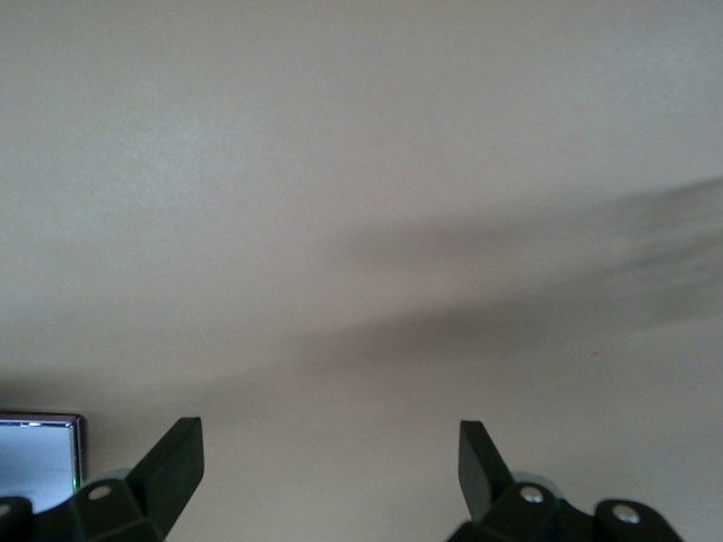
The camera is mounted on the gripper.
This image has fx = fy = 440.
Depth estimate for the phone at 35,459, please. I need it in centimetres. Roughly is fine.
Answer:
33cm
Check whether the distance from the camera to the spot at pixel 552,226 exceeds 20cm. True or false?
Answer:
true
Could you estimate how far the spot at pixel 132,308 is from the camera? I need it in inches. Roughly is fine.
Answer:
13in
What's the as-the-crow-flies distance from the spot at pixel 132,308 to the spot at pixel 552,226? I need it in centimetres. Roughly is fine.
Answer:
32cm
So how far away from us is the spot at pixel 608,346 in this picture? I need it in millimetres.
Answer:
337mm
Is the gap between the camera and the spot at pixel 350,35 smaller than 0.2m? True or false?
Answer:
false
